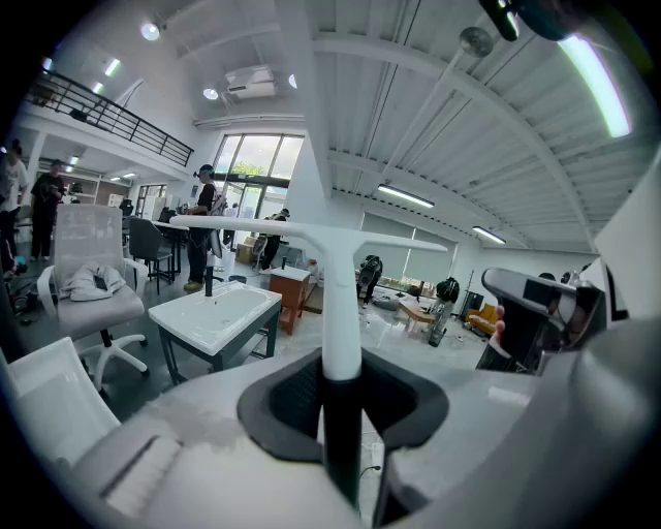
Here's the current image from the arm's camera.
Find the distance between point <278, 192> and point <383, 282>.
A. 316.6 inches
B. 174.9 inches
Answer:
B
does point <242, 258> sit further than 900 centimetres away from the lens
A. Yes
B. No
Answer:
B
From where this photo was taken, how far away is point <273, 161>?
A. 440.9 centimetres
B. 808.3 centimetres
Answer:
A
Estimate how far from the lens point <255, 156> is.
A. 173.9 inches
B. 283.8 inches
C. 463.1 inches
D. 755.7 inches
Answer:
A
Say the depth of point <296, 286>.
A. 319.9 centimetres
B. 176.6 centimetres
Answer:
B
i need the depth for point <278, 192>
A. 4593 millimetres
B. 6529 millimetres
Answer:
A
